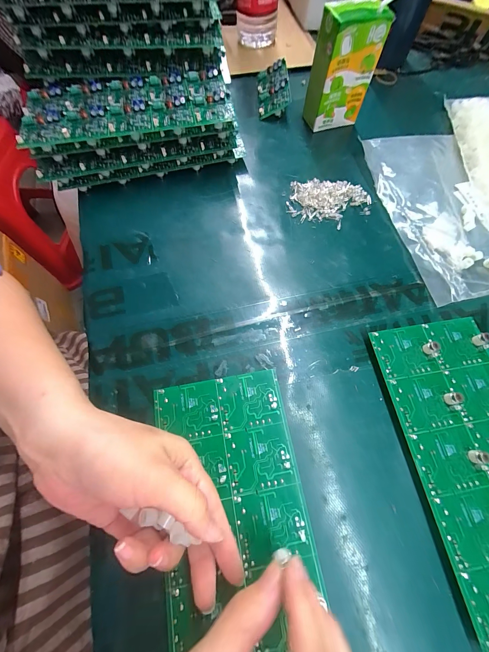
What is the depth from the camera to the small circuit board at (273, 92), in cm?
38.9
